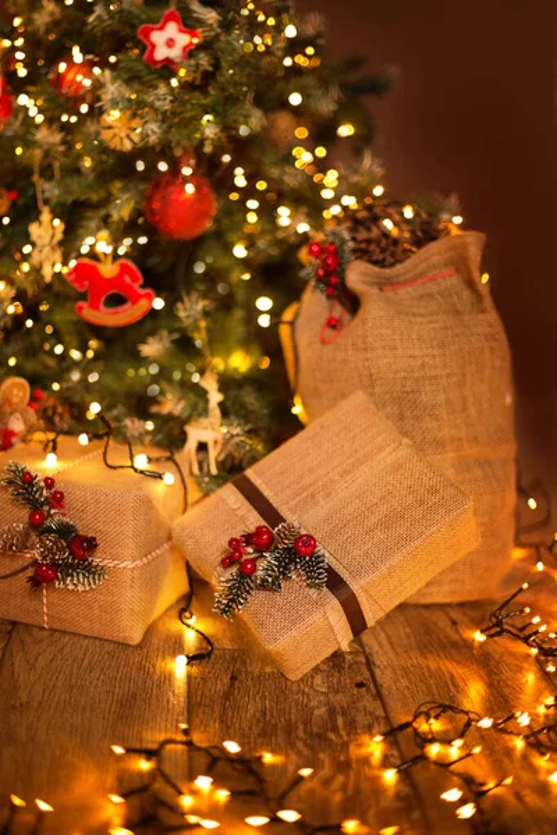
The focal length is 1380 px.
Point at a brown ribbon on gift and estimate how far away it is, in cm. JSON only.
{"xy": [332, 574], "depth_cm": 141.2}
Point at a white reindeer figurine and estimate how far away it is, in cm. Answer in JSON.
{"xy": [206, 427], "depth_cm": 165.6}
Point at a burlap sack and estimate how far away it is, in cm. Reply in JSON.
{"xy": [426, 386], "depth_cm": 158.2}
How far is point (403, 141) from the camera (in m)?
2.041
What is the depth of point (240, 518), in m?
1.485
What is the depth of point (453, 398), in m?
1.586
